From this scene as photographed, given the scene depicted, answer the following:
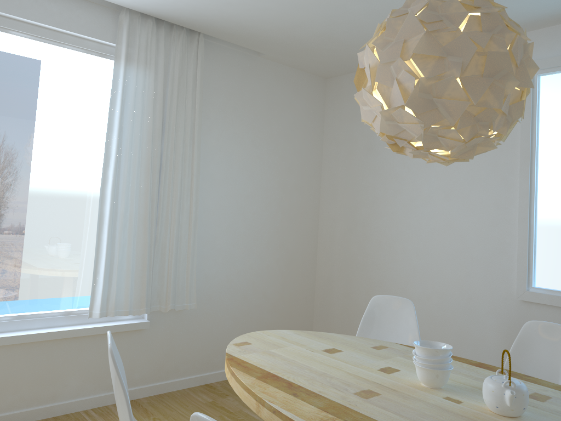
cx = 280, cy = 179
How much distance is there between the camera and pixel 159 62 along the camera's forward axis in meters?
3.51

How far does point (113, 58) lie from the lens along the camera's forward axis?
343cm

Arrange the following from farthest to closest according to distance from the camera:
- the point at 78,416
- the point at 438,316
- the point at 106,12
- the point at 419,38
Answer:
1. the point at 438,316
2. the point at 106,12
3. the point at 78,416
4. the point at 419,38

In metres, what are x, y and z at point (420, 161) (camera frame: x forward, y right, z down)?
(3.86, 1.12, -0.14)

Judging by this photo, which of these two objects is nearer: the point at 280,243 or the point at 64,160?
the point at 64,160

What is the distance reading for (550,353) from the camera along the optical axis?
241 centimetres

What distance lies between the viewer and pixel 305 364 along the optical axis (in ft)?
6.81

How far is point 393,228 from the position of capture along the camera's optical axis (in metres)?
4.00

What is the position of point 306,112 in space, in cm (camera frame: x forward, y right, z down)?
(456, 24, -63)

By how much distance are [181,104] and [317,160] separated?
1.55 m

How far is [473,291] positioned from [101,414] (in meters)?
2.64

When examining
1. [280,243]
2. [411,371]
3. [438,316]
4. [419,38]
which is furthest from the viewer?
[280,243]

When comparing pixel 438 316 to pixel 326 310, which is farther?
pixel 326 310

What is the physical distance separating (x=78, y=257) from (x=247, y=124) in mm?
1695

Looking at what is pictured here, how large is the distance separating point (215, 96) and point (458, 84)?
263 centimetres

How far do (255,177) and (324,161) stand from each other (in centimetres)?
83

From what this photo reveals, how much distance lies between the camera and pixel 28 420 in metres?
2.97

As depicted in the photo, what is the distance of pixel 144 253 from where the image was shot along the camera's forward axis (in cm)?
335

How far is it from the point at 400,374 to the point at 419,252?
188 centimetres

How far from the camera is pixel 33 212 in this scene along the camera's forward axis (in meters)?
3.09

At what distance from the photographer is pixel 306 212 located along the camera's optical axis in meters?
4.54

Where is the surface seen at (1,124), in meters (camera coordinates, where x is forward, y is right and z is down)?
(2.98, -1.72, -0.34)

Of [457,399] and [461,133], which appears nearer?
[461,133]
